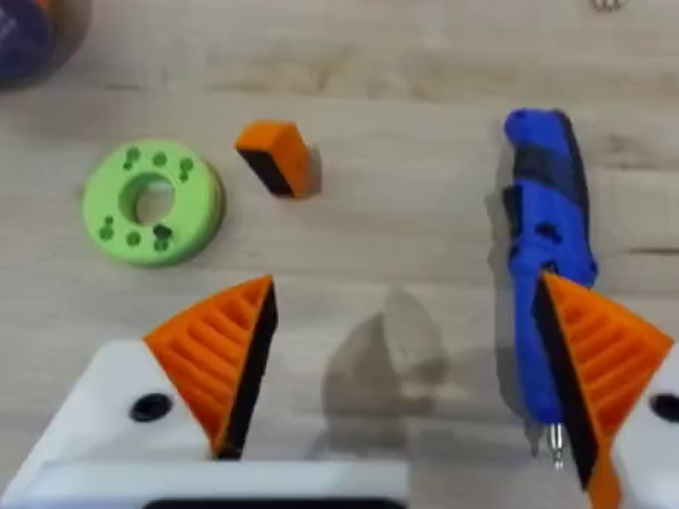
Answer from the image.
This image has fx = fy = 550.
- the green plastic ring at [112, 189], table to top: 2 cm
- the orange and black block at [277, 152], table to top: 9 cm
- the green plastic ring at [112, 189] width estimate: 9 cm
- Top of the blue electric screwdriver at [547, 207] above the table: 4 cm
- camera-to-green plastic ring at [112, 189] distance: 36 cm
